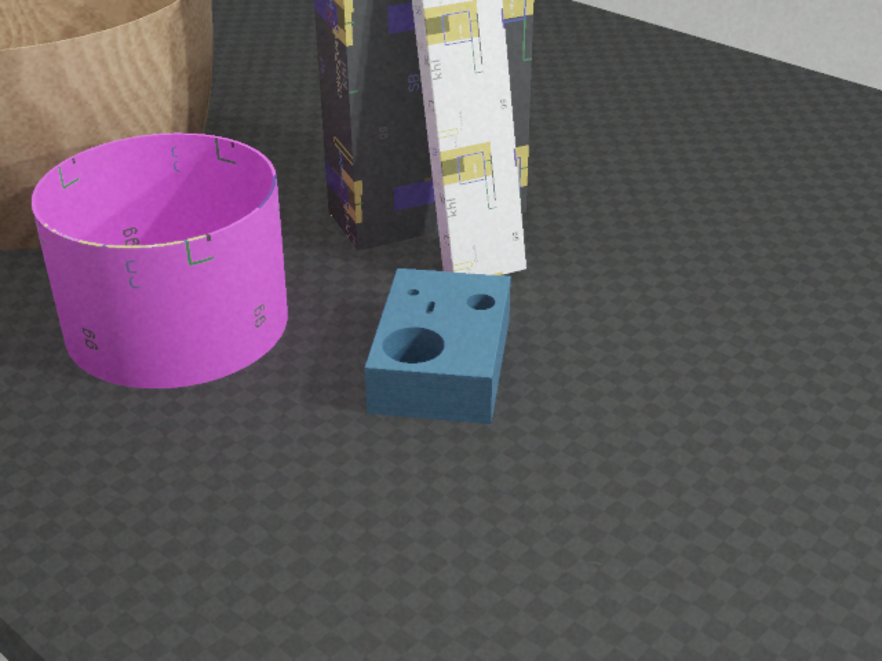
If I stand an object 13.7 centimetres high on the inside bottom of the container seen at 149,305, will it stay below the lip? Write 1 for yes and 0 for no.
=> 0
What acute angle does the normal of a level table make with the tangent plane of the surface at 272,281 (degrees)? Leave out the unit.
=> 1
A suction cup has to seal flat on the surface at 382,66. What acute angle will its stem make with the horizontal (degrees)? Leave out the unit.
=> 0
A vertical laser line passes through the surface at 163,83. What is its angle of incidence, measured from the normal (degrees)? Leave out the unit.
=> 84
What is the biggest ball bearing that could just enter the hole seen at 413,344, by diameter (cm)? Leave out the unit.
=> 3.3
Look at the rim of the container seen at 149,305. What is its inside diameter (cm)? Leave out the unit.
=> 12.8
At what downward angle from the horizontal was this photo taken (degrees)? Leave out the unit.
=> 35
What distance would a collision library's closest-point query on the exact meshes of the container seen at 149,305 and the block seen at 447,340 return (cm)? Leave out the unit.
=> 6.3
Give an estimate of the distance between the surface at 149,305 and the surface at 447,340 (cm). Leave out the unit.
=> 15.7
